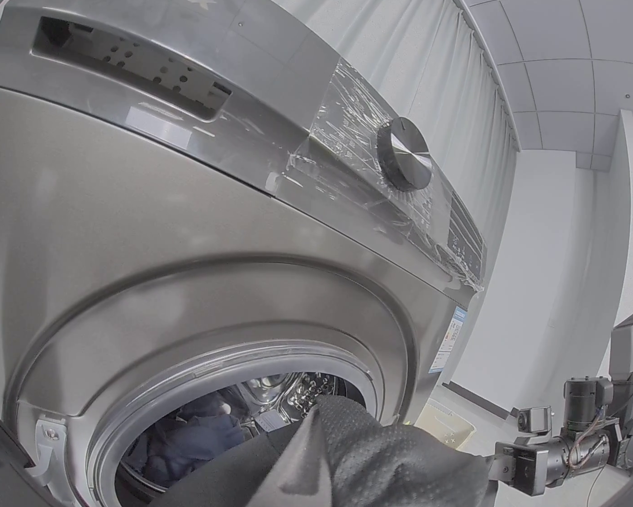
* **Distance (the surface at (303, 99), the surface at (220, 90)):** 5 cm
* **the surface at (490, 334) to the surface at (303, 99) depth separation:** 178 cm
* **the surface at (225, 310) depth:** 14 cm
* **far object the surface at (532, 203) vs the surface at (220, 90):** the surface at (532, 203)
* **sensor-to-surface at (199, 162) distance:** 11 cm
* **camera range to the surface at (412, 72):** 99 cm
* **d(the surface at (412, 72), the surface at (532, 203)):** 212 cm
